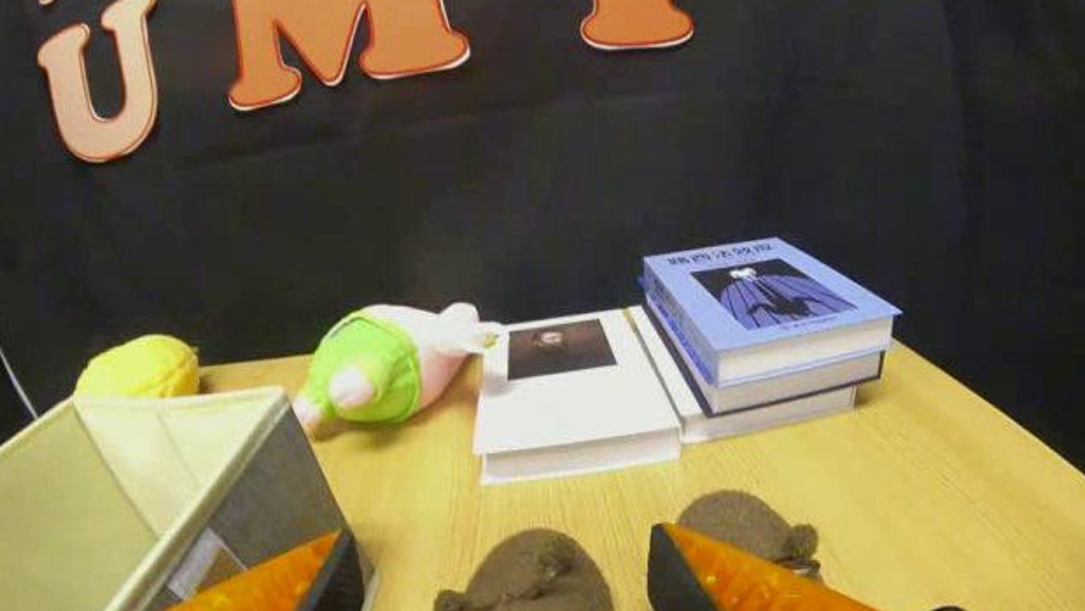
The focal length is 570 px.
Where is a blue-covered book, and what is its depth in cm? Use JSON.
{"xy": [769, 314], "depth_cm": 40.1}
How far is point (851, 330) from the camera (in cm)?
37.7
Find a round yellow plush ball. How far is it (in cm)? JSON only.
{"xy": [146, 370], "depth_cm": 57.6}
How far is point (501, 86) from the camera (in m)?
0.724
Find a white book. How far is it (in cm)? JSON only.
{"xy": [574, 410], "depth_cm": 43.8}
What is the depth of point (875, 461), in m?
0.339
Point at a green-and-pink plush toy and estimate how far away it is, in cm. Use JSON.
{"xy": [394, 349], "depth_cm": 48.6}
